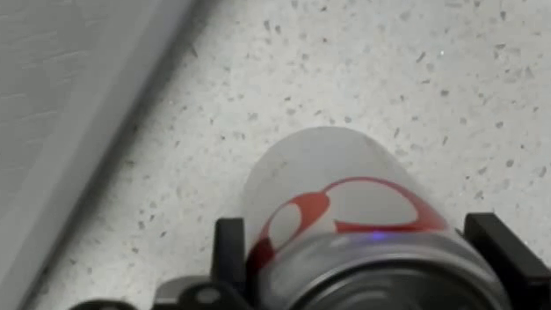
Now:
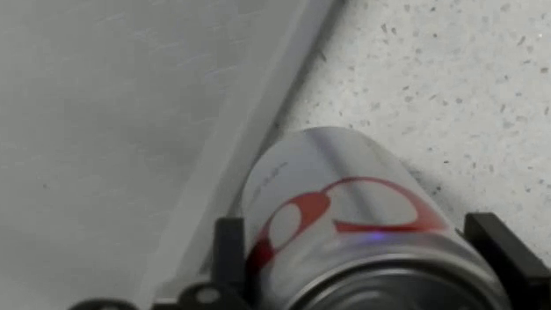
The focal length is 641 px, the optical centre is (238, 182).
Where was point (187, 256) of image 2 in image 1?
[12, 272]
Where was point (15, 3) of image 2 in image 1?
out of view
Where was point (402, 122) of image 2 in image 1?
[282, 139]
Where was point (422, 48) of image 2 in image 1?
[309, 54]
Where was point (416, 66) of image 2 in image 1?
[301, 74]
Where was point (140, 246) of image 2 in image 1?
out of view
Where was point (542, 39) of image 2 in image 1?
[444, 57]
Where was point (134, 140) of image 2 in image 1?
out of view
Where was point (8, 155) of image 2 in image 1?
out of view
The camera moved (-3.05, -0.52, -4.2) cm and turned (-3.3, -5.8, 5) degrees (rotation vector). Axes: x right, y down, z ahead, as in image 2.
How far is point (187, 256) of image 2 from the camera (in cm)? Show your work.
Match in image 1: (12, 272)
Lens distortion: small
Without the rotation = (12, 272) rotated by (3.3, 5.8, -5) degrees = (91, 248)
Disparity in x = 91 - 187 = -96 px
Pixels from centre = 91 - 238 = -147 px
Depth = (focal length × move right - pixels from centre × move ahead) / disparity = (641 × (-3.05) - (-147) × (-4.2)) / (-96) = (-1955.05 - 617.4) / (-96) = -2572.45 / (-96) = 26.8 cm
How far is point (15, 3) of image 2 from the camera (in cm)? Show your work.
Match in image 1: out of view, so can't triangulate
Estimated depth ≈ 24.6 cm
